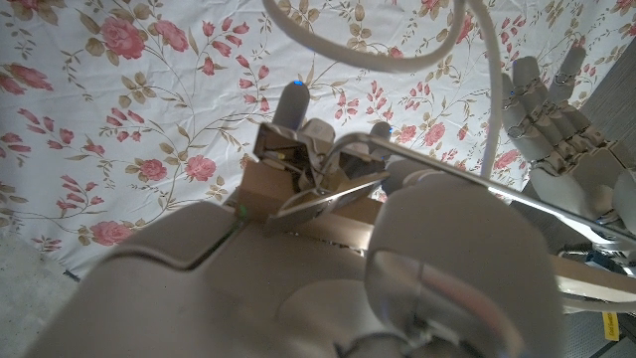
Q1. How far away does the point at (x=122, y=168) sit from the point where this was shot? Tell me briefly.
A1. From where the picture was taken, the point at (x=122, y=168) is about 16.2in away.

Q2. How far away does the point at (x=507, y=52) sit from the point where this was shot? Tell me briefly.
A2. From where the picture was taken, the point at (x=507, y=52) is about 21.0in away.

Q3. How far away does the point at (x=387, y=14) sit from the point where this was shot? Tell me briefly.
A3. From where the picture was taken, the point at (x=387, y=14) is about 15.9in away.

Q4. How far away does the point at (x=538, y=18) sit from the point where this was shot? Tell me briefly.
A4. From where the picture was taken, the point at (x=538, y=18) is about 20.1in away.

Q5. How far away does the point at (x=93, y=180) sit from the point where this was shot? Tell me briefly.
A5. From where the picture was taken, the point at (x=93, y=180) is about 16.0in away.

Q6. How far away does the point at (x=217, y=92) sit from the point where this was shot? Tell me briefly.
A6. From where the picture was taken, the point at (x=217, y=92) is about 15.3in away.

